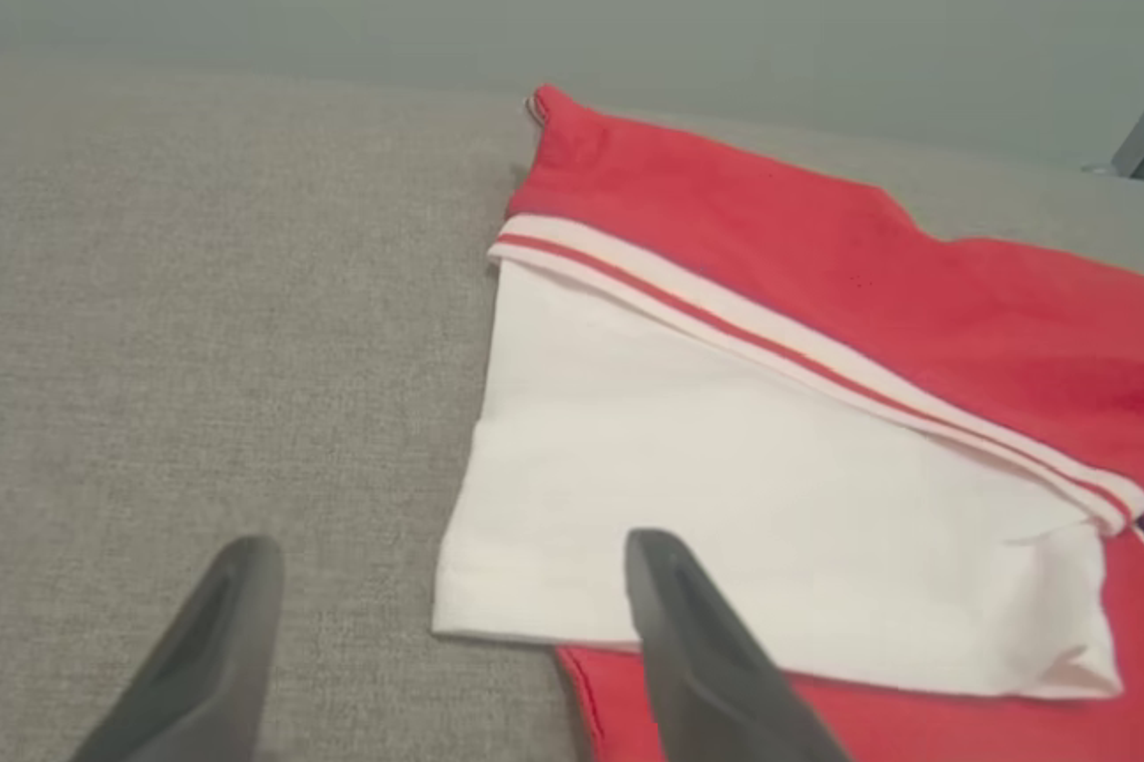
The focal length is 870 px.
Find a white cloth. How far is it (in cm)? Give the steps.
Location: (902, 557)
Endpoints: (472, 447), (1092, 520)
Apparent span = sqrt((1092 - 472)^2 + (520 - 447)^2) = 624 px
Physical span: about 12.9 cm
Distance from the camera = focal length * physical span / apparent span = 870 * 12.9 / 624 = 18.0 cm
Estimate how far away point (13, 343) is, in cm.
19.3
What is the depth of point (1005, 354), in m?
0.209
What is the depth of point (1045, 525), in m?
0.174
